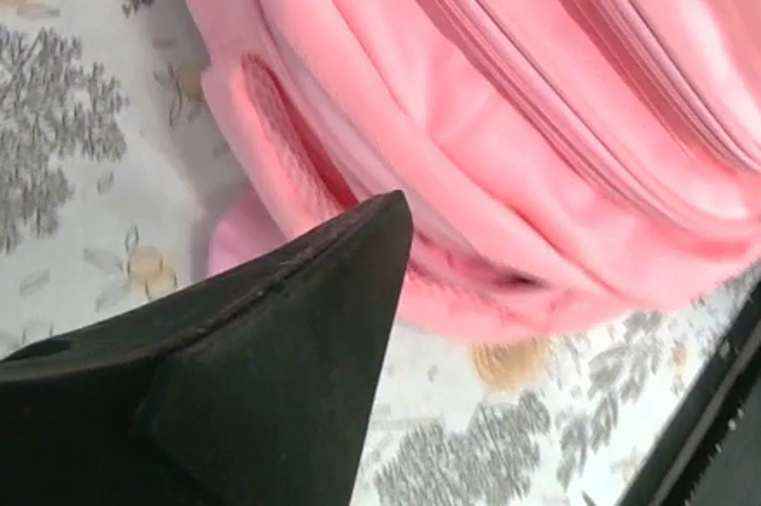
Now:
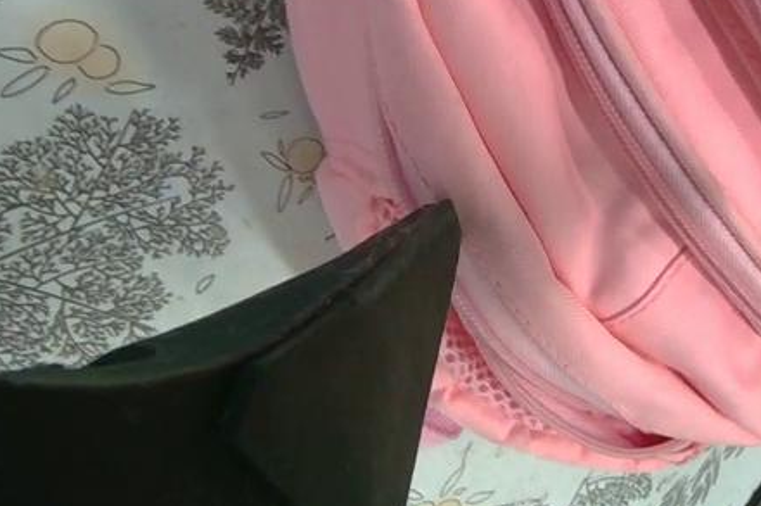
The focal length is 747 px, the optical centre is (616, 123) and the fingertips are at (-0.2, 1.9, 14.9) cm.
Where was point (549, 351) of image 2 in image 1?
[390, 163]
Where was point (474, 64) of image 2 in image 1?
out of view
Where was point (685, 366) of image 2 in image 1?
[516, 191]
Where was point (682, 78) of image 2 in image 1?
out of view
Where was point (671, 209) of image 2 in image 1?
[486, 53]
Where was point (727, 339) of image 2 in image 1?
[554, 175]
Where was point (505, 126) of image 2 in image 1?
out of view
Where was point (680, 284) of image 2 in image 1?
[504, 120]
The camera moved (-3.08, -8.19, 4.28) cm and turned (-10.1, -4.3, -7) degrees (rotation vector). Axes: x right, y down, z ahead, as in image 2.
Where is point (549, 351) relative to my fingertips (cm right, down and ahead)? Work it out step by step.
Same point in image 1: (390, 163)
Lens distortion: small
Without the rotation = (390, 163) rotated by (10.1, 4.3, 7) degrees = (453, 7)
Shift in y = 7 - 351 = -344 px
Pixels from centre = 7 - 123 = -116 px
Depth = (focal length * move down - pixels from centre * move ahead) / shift = (747 * (-8.19) - (-116) * 4.28) / (-344) = (-6117.93 - (-496.48)) / (-344) = -5621.45 / (-344) = 16.3 cm
Right of the camera = (x - centre x) * depth / focal length = (549 - 616) * 16.3 / 747 = -1.5 cm
Down from the camera = (y - centre y) * depth / focal length = (351 - 123) * 16.3 / 747 = 5.0 cm
Offset = (right, down, depth) - fingertips = (-1.5, 5.0, 16.3) - (-0.2, 1.9, 14.9) = (-1.3, 3.1, 1.4) cm
Between the fingers? no
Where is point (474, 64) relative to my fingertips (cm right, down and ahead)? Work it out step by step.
Same point in image 1: out of view, so can't triangulate
Depth by eye ~ 13.8 cm
Right of the camera = (x - centre x) * depth / focal length = (474 - 616) * 13.8 / 747 = -2.6 cm
Down from the camera = (y - centre y) * depth / focal length = (64 - 123) * 13.8 / 747 = -1.1 cm
Offset = (right, down, depth) - fingertips = (-2.6, -1.1, 13.8) - (-0.2, 1.9, 14.9) = (-2.4, -3.0, -1.1) cm
Between the fingers? no
